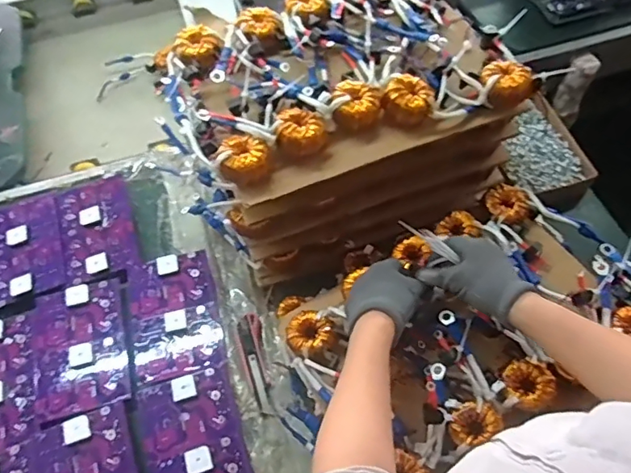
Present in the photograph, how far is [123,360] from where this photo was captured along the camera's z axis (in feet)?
2.408

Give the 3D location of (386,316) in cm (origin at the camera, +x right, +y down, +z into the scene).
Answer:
(7.5, 8.6, 54.8)

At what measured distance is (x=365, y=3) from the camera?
2.446 feet

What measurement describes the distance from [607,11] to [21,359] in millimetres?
1329

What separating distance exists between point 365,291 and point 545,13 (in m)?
0.889

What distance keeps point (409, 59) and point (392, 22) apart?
0.258ft

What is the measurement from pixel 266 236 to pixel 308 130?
15.9cm

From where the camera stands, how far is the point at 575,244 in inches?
28.79

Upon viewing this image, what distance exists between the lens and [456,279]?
1.923 ft

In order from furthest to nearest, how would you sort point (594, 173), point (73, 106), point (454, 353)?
point (73, 106) > point (594, 173) > point (454, 353)

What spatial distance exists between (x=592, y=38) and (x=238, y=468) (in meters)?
1.131

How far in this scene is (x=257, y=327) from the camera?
772 mm

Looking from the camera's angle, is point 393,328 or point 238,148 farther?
point 238,148

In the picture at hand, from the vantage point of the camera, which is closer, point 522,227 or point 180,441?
point 180,441

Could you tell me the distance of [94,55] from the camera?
121.7 cm

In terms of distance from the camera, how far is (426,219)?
32.74 inches

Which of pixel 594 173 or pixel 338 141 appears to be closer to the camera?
pixel 338 141

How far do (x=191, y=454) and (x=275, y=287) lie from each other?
27.9 cm

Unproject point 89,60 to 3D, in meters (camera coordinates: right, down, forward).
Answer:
(-0.522, -0.405, 1.208)

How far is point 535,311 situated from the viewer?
1.775 feet

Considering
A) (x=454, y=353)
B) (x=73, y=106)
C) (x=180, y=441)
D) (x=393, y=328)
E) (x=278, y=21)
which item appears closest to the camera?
(x=393, y=328)

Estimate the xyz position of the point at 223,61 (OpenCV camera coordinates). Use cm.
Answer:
(-12.3, -23.1, 69.6)

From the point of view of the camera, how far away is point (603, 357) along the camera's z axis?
1.655ft
